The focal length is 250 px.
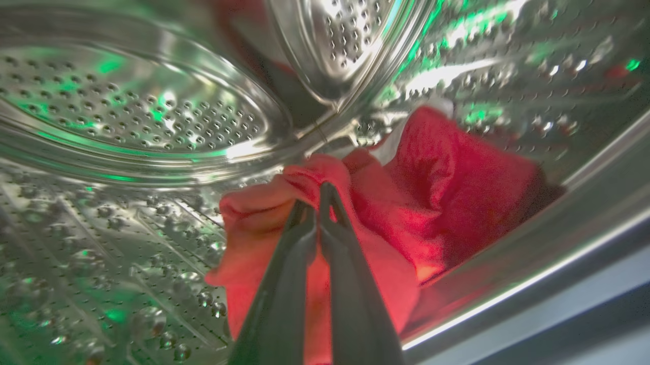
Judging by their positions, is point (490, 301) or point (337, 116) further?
point (337, 116)

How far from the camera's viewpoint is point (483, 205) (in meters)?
0.184

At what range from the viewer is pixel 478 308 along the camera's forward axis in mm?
137

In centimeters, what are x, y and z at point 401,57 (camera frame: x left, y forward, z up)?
(-11.0, 35.1, 16.9)

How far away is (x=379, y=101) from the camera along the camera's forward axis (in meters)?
0.374

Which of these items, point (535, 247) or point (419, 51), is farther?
point (419, 51)

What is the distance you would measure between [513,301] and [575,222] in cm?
5.4

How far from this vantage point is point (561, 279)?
12.1 cm

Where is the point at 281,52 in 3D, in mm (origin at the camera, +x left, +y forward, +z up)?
(50, 298, 148)

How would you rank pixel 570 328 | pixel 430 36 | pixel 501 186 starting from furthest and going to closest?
pixel 430 36
pixel 501 186
pixel 570 328

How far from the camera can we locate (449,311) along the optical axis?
14.4cm

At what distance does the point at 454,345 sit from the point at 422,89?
303 mm

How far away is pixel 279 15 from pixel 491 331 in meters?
0.322

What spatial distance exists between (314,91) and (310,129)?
2.34 inches

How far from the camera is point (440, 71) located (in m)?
0.326

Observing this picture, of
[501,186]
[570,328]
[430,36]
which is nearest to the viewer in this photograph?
[570,328]

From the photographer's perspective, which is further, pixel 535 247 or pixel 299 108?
pixel 299 108

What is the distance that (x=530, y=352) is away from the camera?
0.121 m

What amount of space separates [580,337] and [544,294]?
2.2 centimetres

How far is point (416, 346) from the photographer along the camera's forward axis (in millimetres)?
141

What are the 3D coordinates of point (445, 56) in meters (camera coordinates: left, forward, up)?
(-0.158, 0.320, 0.156)

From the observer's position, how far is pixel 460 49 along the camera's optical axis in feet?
1.003

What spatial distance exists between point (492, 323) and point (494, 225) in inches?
2.68
